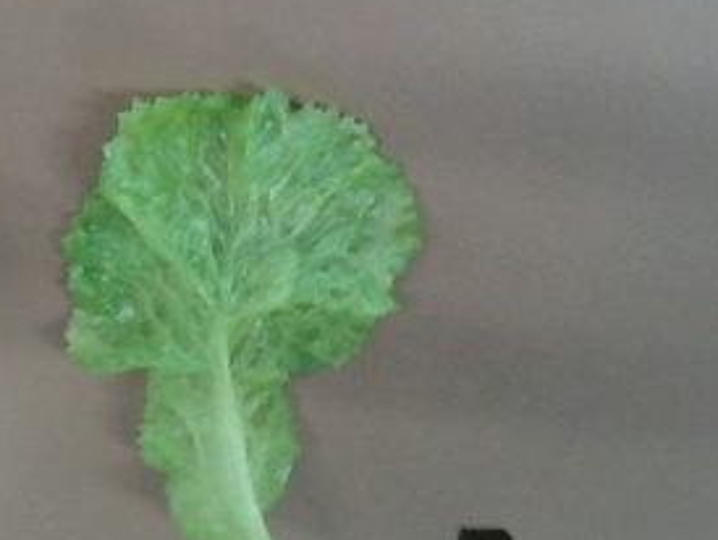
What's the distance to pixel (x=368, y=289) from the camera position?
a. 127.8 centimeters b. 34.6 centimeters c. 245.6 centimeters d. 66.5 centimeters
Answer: b.
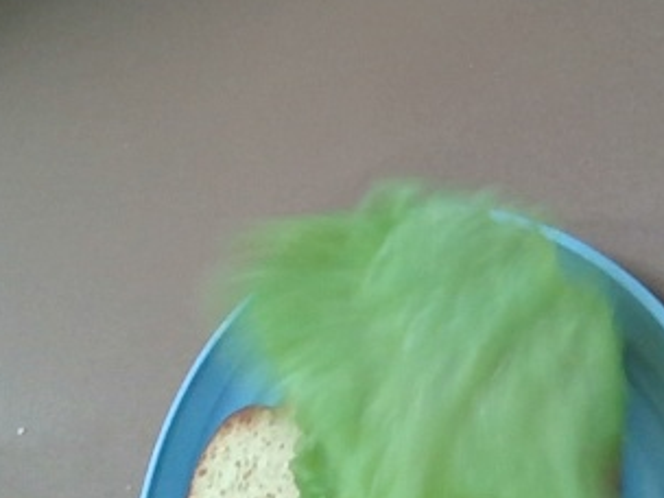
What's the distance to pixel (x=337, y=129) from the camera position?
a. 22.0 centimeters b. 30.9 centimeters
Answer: b.
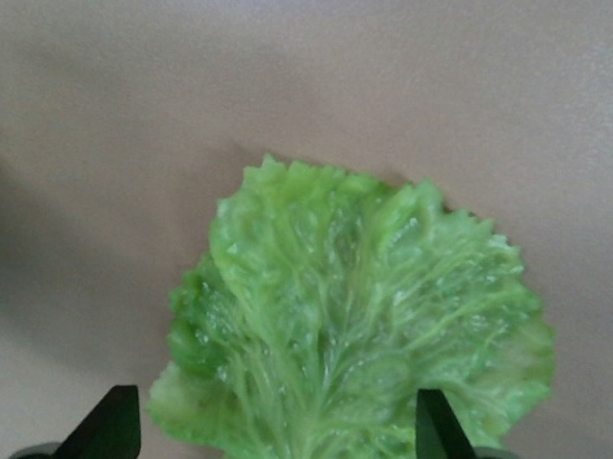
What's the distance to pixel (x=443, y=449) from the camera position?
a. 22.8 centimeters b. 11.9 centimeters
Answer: b.
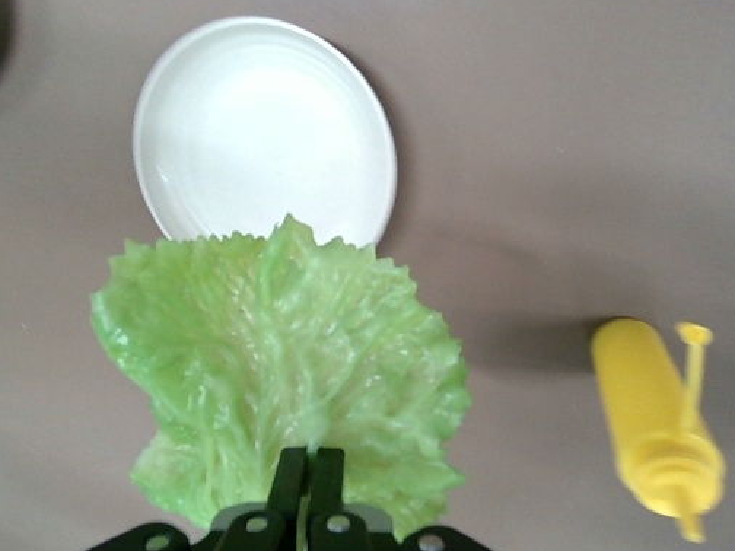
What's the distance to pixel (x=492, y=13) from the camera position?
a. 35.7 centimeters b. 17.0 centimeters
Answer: a.
